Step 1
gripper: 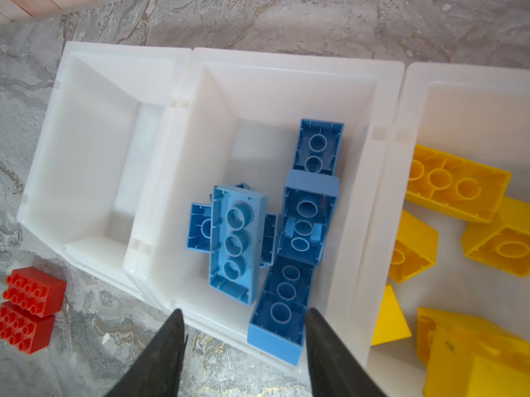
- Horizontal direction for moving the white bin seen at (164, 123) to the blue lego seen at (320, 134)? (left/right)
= right
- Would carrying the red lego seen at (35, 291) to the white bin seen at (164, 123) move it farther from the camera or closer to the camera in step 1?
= closer
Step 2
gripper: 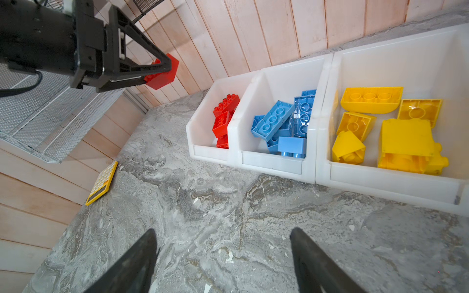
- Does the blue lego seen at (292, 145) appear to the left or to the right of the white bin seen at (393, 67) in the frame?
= left
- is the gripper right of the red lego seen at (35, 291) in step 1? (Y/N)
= Y
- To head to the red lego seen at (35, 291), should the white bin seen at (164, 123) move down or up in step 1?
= down
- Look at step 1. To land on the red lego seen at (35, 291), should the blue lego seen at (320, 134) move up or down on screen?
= down
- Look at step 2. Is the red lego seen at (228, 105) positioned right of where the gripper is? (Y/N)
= Y
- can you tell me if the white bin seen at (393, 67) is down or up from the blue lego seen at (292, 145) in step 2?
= up
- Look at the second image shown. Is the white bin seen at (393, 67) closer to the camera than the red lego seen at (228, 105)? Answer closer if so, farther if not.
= closer
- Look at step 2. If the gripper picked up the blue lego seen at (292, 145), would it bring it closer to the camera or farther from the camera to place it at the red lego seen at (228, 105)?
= farther
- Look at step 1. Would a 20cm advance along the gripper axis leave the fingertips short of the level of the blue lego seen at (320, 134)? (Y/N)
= N
